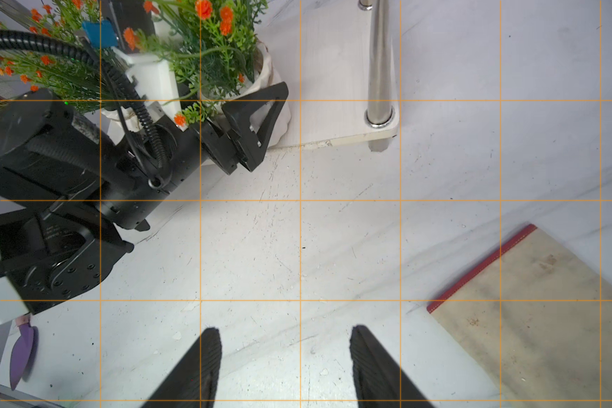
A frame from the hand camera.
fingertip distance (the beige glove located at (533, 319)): 26.7 centimeters
